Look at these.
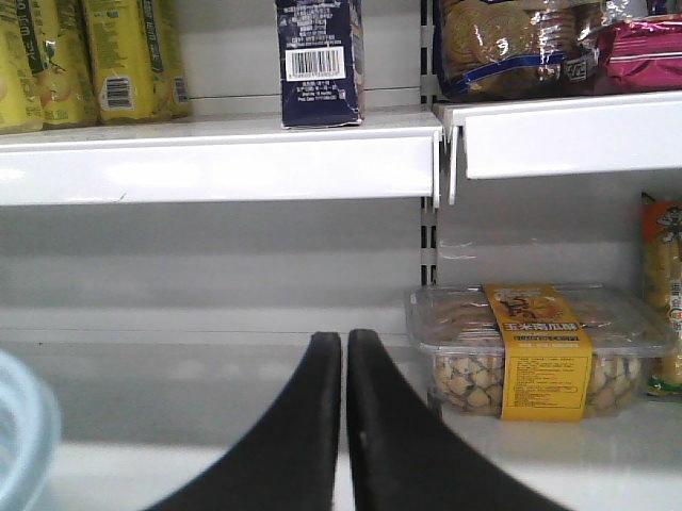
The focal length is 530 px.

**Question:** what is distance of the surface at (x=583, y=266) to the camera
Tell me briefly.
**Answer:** Estimated at 23.6 in.

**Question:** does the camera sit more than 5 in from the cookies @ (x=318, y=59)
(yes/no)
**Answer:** Yes

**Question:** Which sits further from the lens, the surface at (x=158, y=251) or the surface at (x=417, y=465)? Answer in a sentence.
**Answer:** The surface at (x=158, y=251), it's more distant.

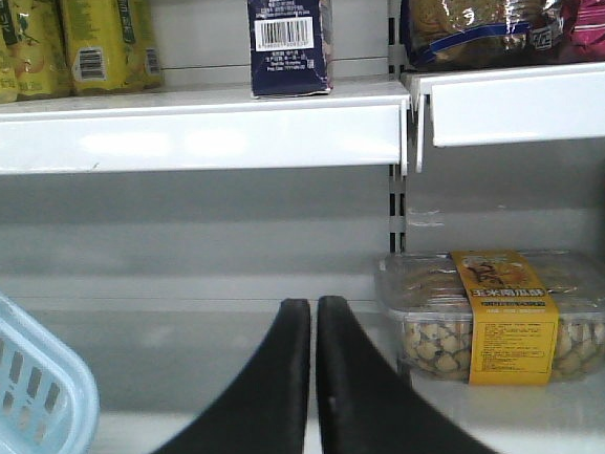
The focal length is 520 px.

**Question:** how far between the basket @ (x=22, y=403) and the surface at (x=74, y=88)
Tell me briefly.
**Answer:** Best guess: 11.0 in.

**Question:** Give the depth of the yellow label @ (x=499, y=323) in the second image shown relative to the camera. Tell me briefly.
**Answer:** Estimated at 18.6 in.

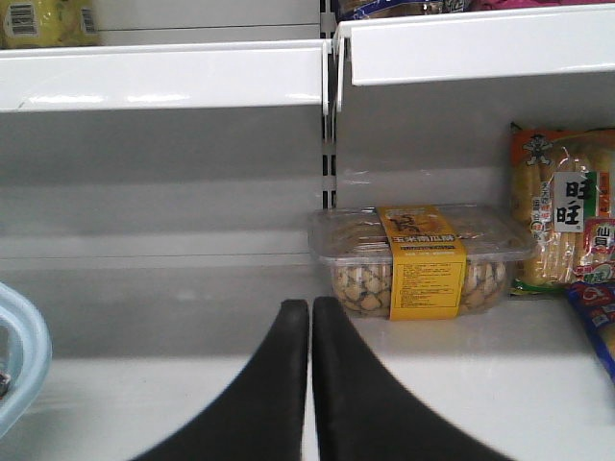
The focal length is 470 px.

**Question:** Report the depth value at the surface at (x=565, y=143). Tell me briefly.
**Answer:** About 21.7 in from the camera.

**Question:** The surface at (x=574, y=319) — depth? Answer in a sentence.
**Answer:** The depth is 20.5 in.

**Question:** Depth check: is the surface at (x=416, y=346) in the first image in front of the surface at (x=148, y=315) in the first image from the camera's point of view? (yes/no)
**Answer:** Yes

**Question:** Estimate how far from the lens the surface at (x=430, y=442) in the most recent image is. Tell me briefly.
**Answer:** Roughly 2.4 in from the viewpoint.

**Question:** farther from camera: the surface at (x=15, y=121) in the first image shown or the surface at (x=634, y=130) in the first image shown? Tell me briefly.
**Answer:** the surface at (x=15, y=121) in the first image shown

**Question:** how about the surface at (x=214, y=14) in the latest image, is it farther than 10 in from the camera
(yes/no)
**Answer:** Yes

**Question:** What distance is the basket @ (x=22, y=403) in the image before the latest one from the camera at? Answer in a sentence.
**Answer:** It's roughly 15.1 in from the lens.

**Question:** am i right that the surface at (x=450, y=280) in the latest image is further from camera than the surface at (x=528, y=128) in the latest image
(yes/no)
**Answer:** No

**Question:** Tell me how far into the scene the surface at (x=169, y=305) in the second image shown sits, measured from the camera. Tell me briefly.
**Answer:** 27.8 in.

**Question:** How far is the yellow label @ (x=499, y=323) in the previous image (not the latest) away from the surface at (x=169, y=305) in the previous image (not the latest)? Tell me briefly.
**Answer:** Around 16.9 in.

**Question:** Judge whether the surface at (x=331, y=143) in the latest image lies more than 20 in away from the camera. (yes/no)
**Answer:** Yes

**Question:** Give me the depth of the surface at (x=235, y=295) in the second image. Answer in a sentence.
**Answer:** It's about 27.1 in away.

